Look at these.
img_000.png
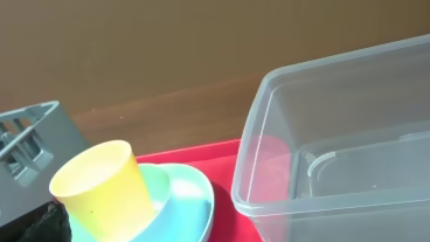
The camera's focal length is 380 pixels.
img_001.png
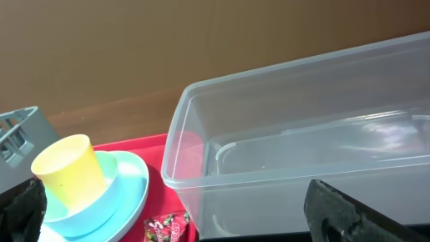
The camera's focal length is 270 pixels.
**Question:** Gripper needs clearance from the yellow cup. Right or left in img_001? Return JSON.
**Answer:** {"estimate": "right"}

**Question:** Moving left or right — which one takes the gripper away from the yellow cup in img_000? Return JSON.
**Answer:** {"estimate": "right"}

